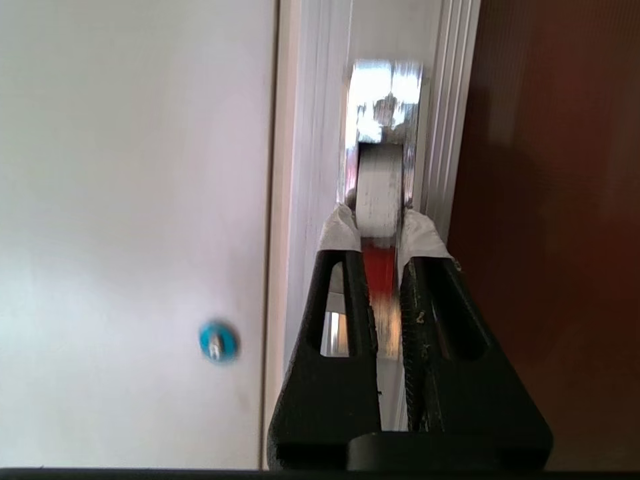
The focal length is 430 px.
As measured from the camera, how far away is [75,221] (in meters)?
0.47

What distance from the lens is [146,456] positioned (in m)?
0.57

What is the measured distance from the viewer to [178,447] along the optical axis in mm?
548

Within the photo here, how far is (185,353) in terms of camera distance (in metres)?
0.49

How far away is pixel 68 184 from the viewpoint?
46.8cm

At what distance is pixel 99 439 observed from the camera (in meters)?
0.57
